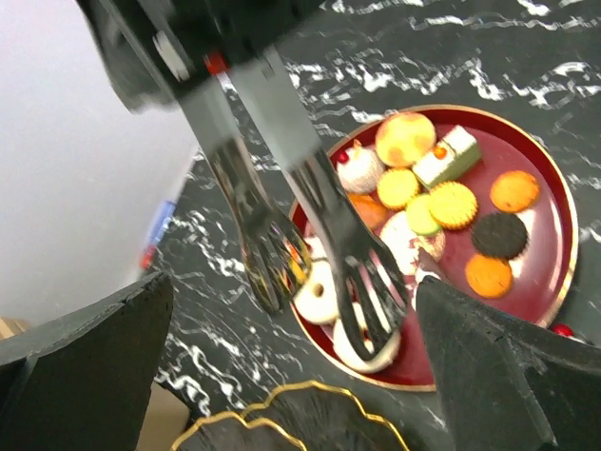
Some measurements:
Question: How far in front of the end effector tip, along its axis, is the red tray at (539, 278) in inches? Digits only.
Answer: 4.8

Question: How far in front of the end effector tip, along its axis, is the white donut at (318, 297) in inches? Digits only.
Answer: 6.2

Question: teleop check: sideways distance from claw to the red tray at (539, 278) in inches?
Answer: 8.6 to the right

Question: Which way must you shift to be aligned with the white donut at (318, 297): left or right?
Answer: right

